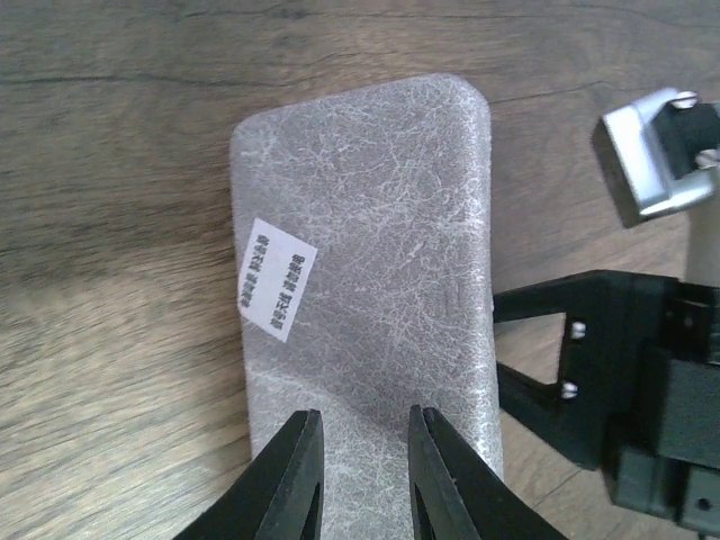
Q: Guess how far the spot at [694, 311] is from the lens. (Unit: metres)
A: 0.120 meters
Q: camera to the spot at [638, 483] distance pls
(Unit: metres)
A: 0.122 meters
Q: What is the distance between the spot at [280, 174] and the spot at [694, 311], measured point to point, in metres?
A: 0.118 meters
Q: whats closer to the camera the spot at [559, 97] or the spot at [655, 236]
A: The spot at [559, 97]
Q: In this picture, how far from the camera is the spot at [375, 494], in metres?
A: 0.109 meters
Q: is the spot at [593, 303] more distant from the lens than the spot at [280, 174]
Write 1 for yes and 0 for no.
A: 1
